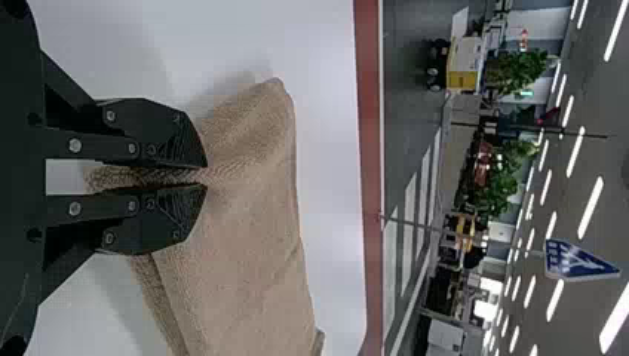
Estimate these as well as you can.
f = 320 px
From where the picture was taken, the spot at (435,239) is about 7.6 m away.
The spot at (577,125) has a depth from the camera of 7.4 m.
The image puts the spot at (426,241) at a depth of 7.0 m.
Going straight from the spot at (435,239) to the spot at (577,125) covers 4.2 m.
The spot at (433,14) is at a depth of 4.4 m.
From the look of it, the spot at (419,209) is 5.6 m from the camera.
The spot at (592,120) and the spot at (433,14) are 4.6 m apart.
